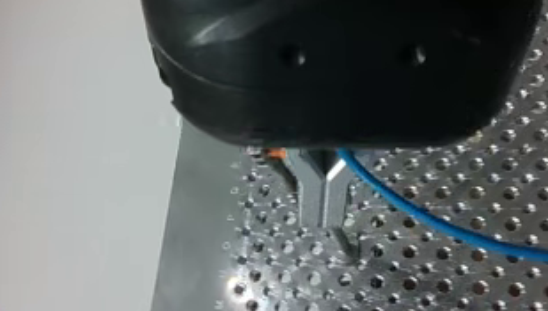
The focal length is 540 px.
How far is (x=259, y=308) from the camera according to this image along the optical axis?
348 mm

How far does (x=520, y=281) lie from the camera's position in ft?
1.030

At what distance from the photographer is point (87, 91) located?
1.530ft

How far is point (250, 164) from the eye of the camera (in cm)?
39.4

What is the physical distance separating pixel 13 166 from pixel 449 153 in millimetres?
347

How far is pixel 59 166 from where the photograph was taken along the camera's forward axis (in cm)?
44.1

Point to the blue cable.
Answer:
(467,235)

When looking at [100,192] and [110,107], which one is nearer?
[100,192]

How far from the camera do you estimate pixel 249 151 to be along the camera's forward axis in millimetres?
397

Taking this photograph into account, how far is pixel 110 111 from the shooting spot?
0.451 metres

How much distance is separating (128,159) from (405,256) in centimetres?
22.5

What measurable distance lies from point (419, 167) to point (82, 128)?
274mm

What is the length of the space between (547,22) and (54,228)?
388 mm

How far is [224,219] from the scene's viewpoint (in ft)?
1.247

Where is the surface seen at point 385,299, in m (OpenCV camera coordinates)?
(0.069, 0.089, 0.330)

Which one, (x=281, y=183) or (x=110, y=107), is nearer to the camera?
(x=281, y=183)

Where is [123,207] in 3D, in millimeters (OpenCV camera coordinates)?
(-114, 39, 410)
